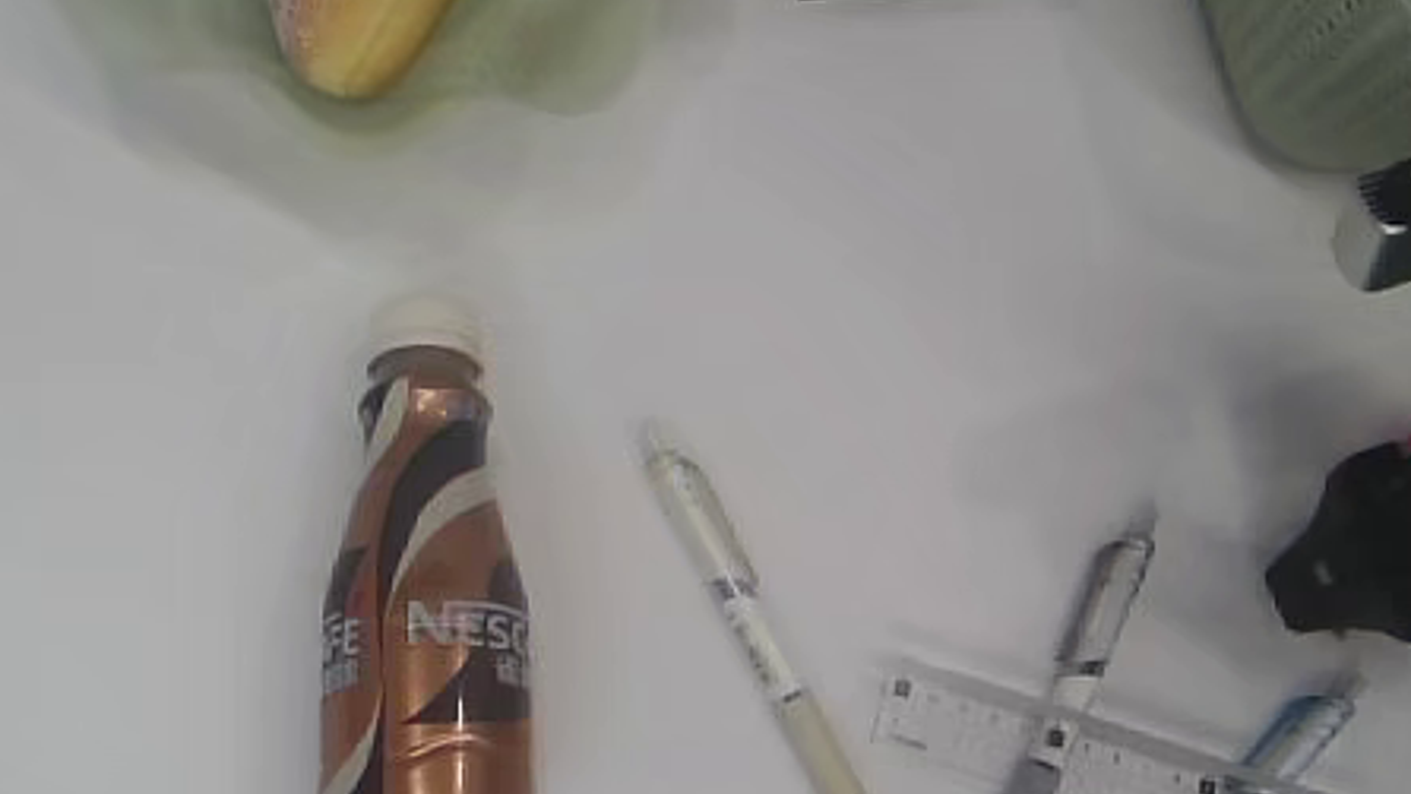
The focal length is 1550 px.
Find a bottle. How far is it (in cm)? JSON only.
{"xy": [425, 605], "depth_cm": 40.5}
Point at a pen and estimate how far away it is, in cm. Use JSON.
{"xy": [684, 491], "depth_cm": 47.3}
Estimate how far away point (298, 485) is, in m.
0.46
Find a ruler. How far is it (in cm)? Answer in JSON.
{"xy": [1134, 779], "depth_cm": 47.5}
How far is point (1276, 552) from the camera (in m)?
0.51
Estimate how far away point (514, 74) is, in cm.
49.8
